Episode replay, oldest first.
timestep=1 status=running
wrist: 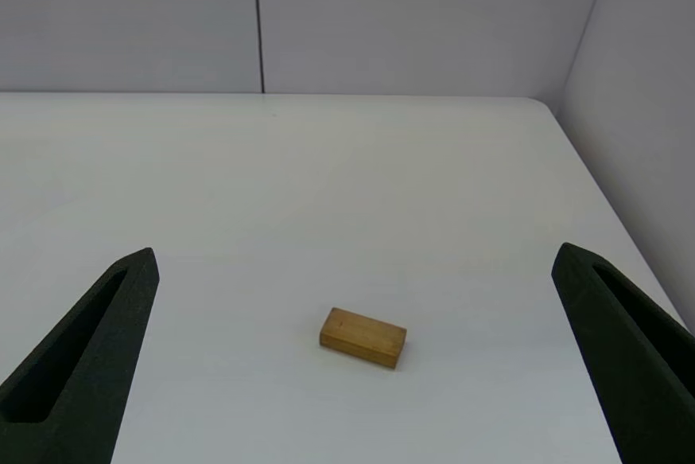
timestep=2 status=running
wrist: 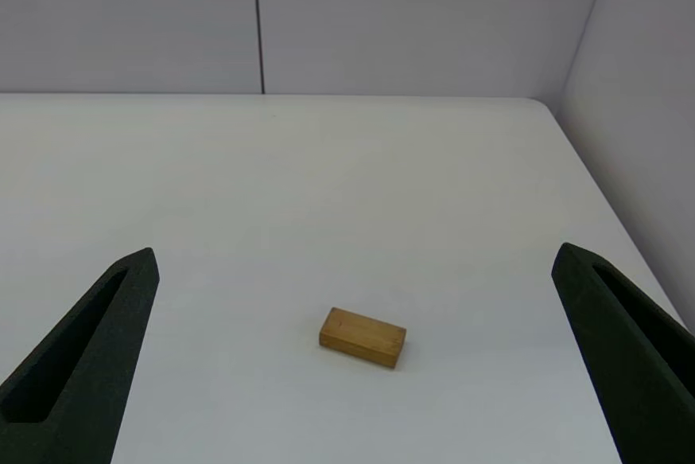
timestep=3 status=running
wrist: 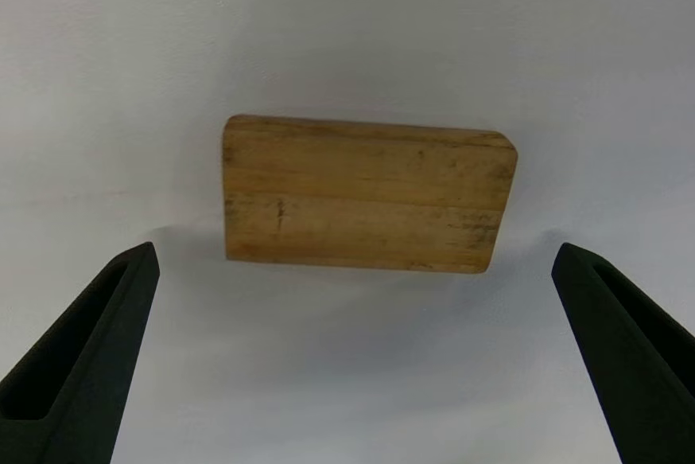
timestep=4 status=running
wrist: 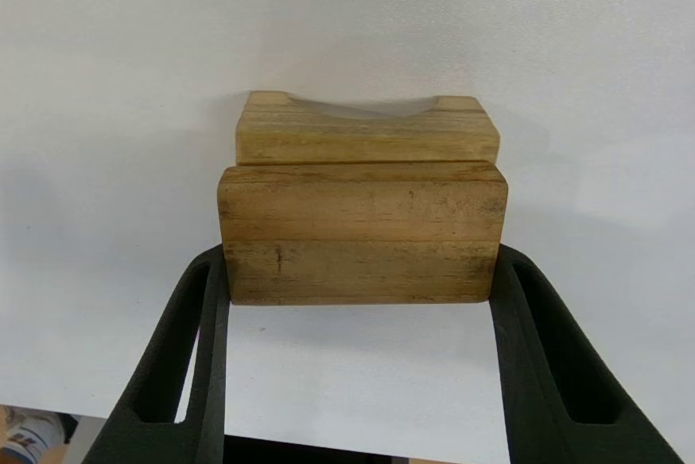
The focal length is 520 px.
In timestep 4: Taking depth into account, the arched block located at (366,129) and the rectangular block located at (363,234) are 2.6 cm apart.
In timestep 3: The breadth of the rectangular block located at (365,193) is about 3.3 cm.
